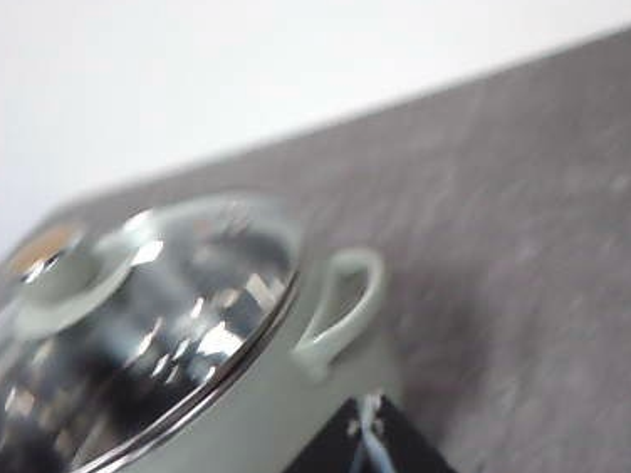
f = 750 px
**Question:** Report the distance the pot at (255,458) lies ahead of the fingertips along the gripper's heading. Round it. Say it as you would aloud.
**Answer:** seventeen centimetres

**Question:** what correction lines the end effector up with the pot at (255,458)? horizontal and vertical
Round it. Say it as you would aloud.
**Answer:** left five centimetres, then down thirteen centimetres

